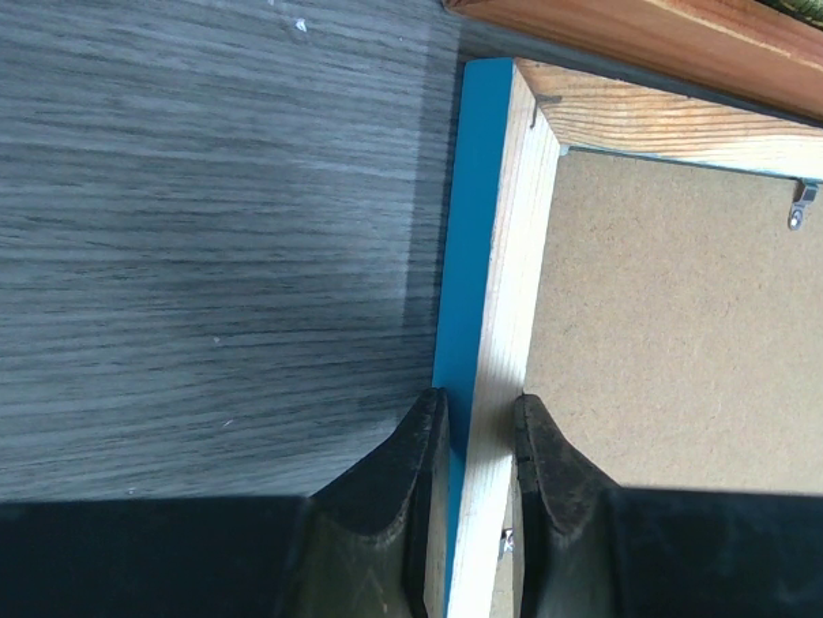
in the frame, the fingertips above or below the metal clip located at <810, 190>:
below
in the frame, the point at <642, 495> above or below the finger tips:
below
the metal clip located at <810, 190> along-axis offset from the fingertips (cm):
8.1
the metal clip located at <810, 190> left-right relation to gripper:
right
